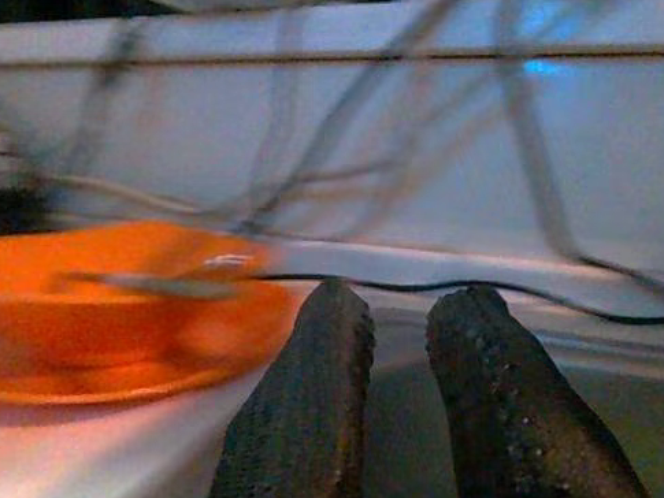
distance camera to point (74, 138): 61.2 cm.
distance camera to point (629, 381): 34.2 cm.
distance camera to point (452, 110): 42.5 cm.
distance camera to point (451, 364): 8.8 cm.
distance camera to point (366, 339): 8.5 cm.
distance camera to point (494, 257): 45.0 cm.
